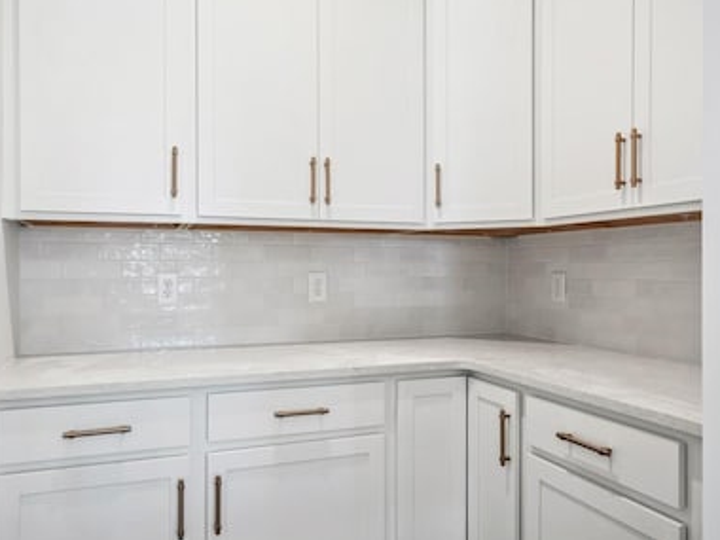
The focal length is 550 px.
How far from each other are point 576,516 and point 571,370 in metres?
0.40

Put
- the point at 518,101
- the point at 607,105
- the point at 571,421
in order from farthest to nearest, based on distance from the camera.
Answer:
the point at 518,101, the point at 607,105, the point at 571,421

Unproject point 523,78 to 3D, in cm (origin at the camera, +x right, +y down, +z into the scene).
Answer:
(58, -68, 200)

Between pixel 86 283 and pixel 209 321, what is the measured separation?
0.46m

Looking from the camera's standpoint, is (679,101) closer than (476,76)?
Yes

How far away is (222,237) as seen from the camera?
2.14 m

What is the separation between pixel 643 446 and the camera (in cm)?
124

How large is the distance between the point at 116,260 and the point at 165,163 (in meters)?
0.46

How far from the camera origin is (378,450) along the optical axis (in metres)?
1.75

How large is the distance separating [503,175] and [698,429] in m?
1.16

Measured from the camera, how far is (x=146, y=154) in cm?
175

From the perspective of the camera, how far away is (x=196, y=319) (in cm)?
209

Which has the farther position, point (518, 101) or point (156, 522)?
point (518, 101)

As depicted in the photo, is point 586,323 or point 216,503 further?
point 586,323

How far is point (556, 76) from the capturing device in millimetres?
1897

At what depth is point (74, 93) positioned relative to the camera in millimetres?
1671

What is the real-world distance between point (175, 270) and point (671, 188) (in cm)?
166

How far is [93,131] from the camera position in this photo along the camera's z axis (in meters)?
1.69

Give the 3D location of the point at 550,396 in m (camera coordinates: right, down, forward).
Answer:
(0.52, 0.35, 1.53)

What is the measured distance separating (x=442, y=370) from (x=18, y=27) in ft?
5.54

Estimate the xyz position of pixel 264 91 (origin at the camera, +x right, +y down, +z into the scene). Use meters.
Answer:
(-0.34, -0.62, 1.90)

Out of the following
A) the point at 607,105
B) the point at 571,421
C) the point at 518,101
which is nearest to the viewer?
the point at 571,421

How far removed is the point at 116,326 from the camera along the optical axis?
1986mm
